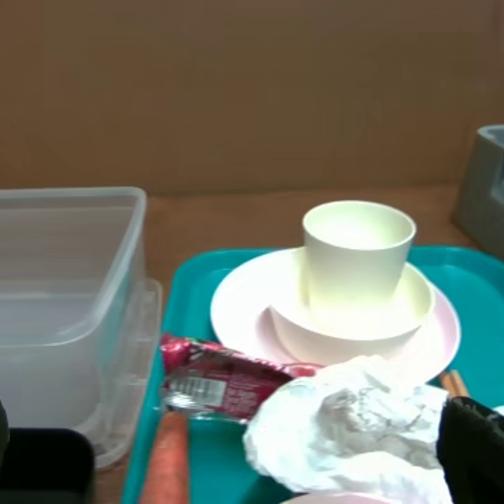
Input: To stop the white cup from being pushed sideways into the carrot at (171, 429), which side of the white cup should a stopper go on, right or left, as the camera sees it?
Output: left
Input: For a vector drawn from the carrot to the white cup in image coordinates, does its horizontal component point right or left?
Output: right
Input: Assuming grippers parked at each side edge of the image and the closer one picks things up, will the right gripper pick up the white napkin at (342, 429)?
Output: yes
